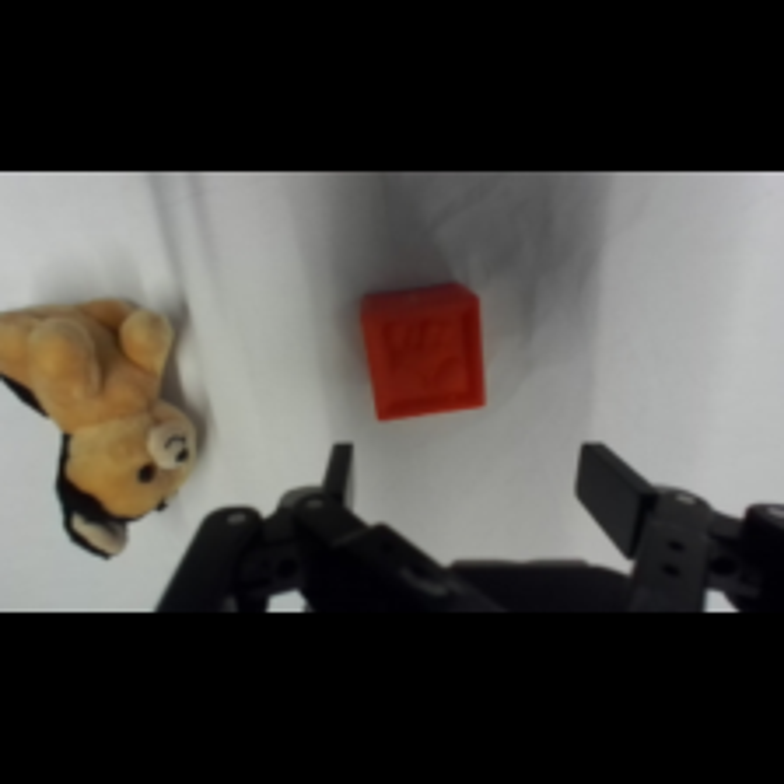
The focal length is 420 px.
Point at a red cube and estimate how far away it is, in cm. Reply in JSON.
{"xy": [421, 351], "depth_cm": 20.1}
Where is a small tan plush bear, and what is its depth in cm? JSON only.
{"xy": [103, 411], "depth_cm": 20.8}
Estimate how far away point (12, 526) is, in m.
0.293
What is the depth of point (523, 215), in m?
0.225
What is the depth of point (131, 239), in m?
0.229
